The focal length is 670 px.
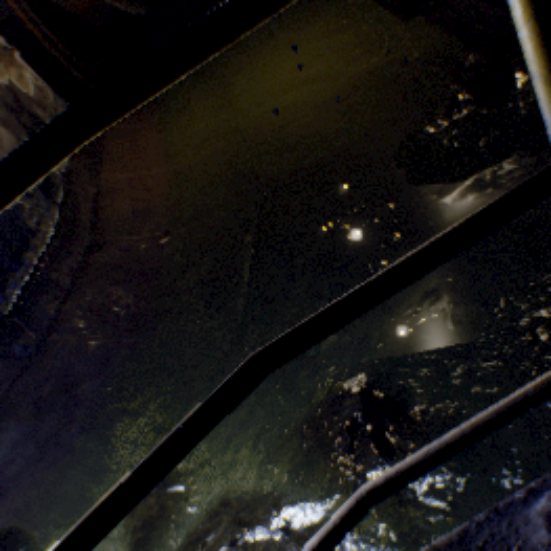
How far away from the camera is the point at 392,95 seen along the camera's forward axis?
217 inches

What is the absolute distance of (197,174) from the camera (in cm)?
590

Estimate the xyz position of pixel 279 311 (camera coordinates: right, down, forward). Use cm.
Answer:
(3, 23, 418)

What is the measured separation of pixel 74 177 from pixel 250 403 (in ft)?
9.86

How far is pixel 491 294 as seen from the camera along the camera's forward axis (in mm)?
3396

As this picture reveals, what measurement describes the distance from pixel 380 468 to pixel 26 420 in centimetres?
234

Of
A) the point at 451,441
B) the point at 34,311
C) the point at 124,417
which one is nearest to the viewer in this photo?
the point at 451,441

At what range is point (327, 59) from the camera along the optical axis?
6.76 metres

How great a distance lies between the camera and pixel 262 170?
225 inches

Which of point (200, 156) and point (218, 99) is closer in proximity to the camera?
point (200, 156)

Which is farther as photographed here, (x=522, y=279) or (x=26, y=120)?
(x=26, y=120)

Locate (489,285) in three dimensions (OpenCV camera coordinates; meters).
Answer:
(1.10, 0.06, 3.44)

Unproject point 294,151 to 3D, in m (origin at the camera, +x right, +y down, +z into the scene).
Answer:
(0.16, -1.03, 5.67)

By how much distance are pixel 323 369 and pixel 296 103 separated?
3480 millimetres

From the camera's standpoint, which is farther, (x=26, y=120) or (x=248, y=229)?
(x=26, y=120)

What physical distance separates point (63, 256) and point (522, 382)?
339 cm

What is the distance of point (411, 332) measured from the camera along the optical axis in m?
3.48

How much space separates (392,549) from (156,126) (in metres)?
5.59

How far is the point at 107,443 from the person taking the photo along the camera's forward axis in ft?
12.5

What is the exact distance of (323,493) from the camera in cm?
281

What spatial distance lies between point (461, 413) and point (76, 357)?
2.56 meters

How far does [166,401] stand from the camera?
3858 millimetres

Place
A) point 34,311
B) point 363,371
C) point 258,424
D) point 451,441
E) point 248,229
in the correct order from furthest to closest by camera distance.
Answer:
1. point 248,229
2. point 34,311
3. point 258,424
4. point 363,371
5. point 451,441
